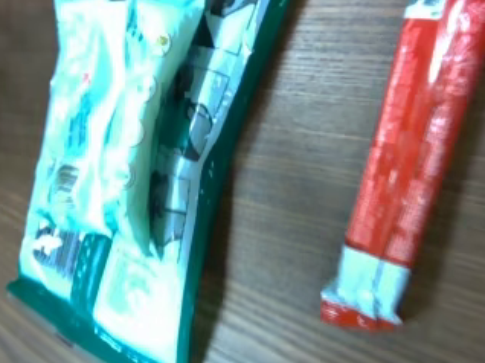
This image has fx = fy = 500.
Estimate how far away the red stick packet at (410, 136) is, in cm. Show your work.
Physical size ≈ 2.6 cm
Edges: (378, 126), (450, 150)
Size in the image = sqrt((450 - 378)^2 + (150 - 126)^2) = 76 px
Depth = focal length * physical size / size in the image = 500 * 2.6 / 76 = 17.1 cm
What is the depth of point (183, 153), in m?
0.21
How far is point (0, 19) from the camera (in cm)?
33.1
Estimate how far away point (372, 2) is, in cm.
18.5
